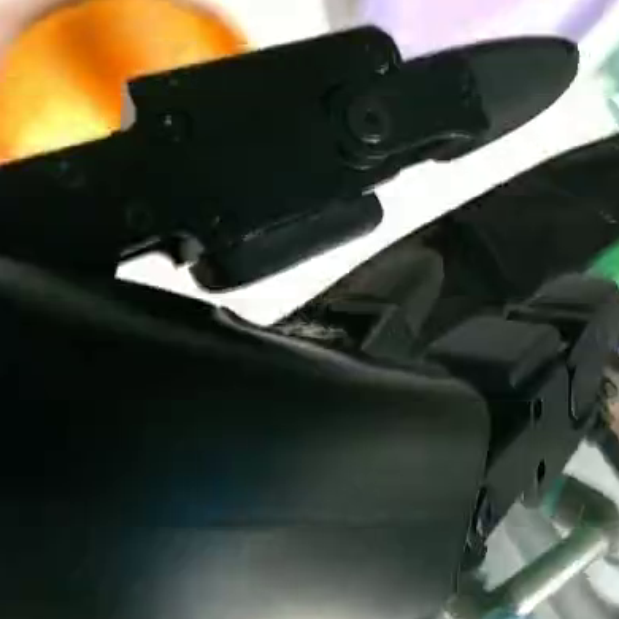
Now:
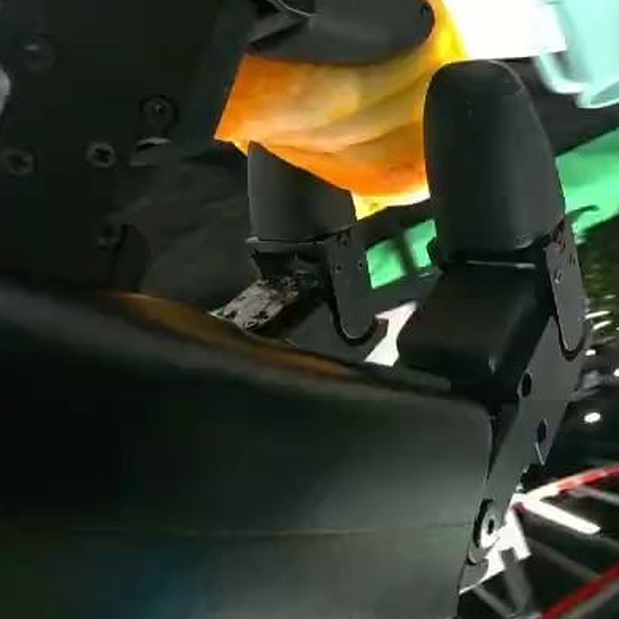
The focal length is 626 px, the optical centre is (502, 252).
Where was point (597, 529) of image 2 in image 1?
out of view
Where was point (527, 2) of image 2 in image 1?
[600, 93]
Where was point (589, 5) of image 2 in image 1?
out of view
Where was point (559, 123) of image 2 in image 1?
out of view
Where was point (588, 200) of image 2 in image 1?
out of view
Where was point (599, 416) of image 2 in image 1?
out of view
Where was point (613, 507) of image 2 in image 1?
out of view
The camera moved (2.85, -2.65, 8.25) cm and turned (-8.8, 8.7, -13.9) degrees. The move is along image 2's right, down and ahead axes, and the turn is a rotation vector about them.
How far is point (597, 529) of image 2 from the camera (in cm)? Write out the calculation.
In image 1: out of view, so can't triangulate
Estimated depth ≈ 477.1 cm
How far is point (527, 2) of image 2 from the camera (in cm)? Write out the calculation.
In image 1: (600, 93)
Lens distortion: small
Without the rotation = (600, 93) rotated by (8.8, -8.7, 13.9) degrees = (556, 8)
Disparity in x = 556 − 527 = 29 px
Pixels from centre = 556 − 502 = 54 px
Depth = (focal length × move right − pixels from centre × move ahead) ÷ disparity = (626 × 2.85 − 54 × 8.25) ÷ 29 = (1784.1 − 445.5) ÷ 29 = 1338.6 ÷ 29 = 46.2 cm
